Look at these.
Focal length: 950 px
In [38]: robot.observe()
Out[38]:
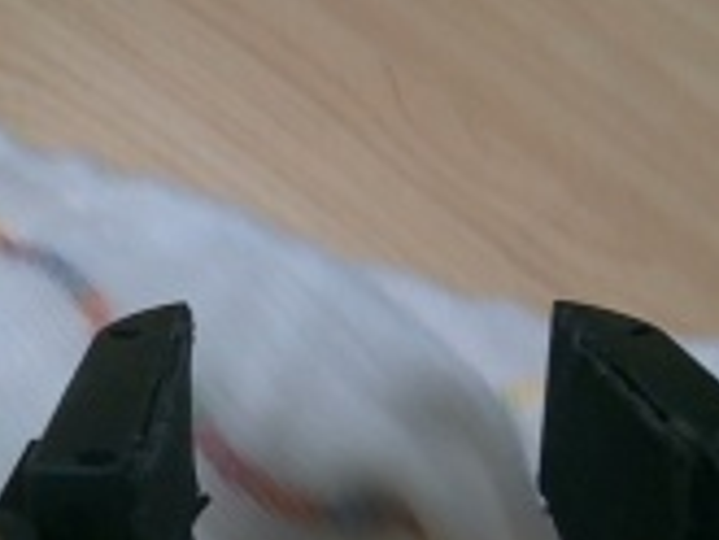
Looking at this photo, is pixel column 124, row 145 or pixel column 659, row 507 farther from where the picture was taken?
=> Pixel column 124, row 145.
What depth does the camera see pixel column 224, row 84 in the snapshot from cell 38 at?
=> Around 0.222 m.
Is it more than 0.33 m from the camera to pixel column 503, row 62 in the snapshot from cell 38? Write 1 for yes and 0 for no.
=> 0
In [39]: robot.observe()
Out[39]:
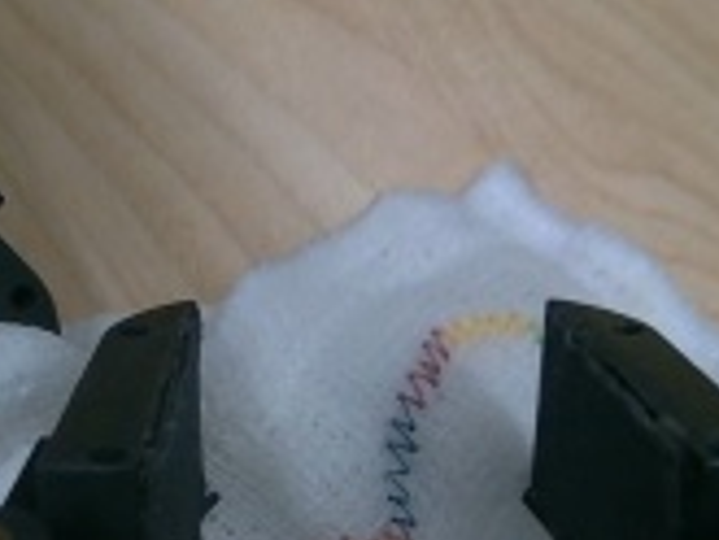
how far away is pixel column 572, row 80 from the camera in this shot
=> Around 0.168 m.
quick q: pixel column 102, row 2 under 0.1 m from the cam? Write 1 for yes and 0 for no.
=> 0
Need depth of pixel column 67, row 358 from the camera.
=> Around 0.092 m.
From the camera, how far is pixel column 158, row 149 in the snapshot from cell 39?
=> Around 0.151 m.
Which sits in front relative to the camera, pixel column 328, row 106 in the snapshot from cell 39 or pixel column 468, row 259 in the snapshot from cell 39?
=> Pixel column 468, row 259 in the snapshot from cell 39.
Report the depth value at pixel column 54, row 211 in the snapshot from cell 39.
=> Around 0.143 m.
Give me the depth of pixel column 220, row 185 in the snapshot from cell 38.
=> Around 0.204 m.
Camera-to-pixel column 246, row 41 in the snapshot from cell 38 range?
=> Around 0.231 m.
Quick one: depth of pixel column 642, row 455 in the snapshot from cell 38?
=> Around 0.075 m.
